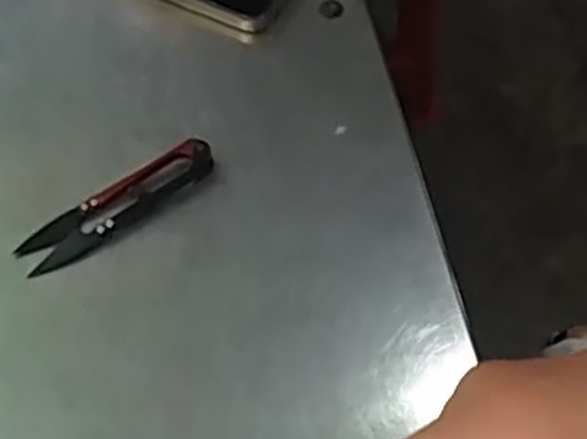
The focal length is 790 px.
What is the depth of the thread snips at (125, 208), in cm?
37.9
